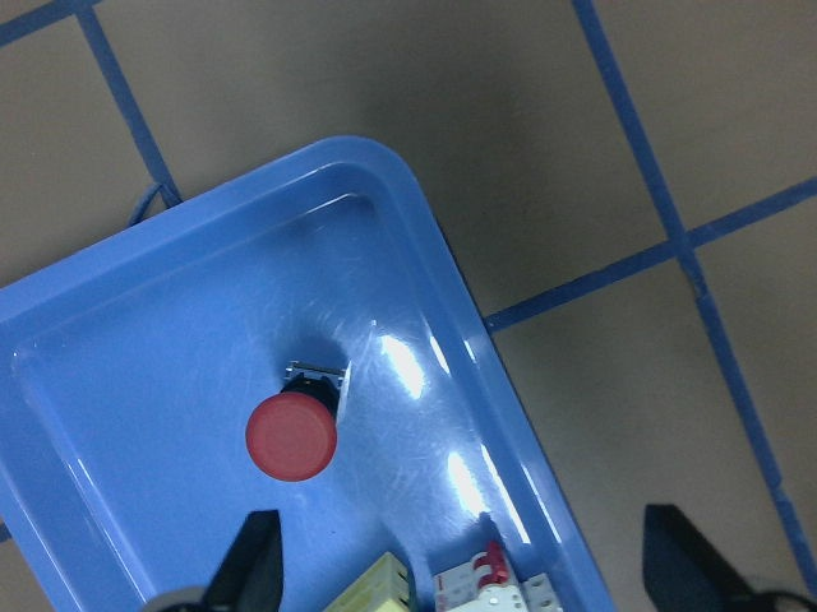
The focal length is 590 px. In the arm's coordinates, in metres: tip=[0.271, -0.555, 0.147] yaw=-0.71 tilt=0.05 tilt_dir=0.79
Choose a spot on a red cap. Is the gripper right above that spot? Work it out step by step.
Red cap: pixel (290, 427)
Where the gripper would land: (438, 406)
Offset right in the image ≈ -0.061 m
Offset up in the image ≈ 0.007 m, after correcting for the viewing angle (in raw pixels, the point is below the landing spot)
Image right, in the arm's axes = (cos(yaw), sin(yaw)) = (cos(-0.71), sin(-0.71)) = (0.758, -0.652)
Image up, in the arm's axes = (-sin(yaw), cos(yaw)) = (0.652, 0.758)
Move = offset right * image right + offset up * image up = -0.061 * (0.758, -0.652) + 0.007 * (0.652, 0.758) = (-0.042, 0.045) m
Target = tip + move = (0.271, -0.555) + (-0.042, 0.045) = (0.229, -0.510) m
Distance to move = sqrt((-0.042)^2 + 0.045^2) = 0.062 m
Lined up (within 0.02 m)? 0.062 >= 0.02, so no
